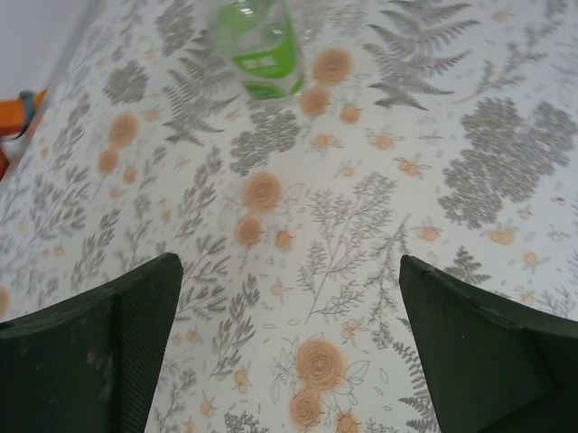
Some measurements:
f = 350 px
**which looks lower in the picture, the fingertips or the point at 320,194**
the fingertips

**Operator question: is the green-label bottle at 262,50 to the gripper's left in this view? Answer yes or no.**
yes

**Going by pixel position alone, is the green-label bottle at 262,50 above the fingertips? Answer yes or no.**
yes

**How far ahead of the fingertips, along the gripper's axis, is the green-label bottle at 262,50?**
7.8 inches

